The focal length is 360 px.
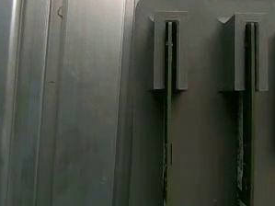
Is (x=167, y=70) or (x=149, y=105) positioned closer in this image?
(x=167, y=70)

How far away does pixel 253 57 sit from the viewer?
153 mm

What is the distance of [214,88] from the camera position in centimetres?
17.9

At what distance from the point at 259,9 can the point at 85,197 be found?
0.130 meters

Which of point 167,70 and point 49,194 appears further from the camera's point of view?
point 49,194

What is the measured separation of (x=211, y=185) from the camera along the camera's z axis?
17.9 centimetres

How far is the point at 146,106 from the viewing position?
0.181 metres

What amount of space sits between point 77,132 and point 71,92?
0.021 m

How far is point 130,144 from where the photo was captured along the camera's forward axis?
0.610 feet

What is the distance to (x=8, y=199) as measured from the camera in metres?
0.189

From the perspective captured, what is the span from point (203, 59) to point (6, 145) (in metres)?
0.110

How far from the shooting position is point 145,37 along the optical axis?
0.180m

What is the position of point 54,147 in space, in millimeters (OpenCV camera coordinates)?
(-43, 23, 189)

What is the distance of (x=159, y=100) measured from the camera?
18.0cm

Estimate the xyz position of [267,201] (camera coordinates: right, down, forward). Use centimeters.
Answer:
(6.4, 4.9, 17.9)

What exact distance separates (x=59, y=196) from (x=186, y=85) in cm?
8.7
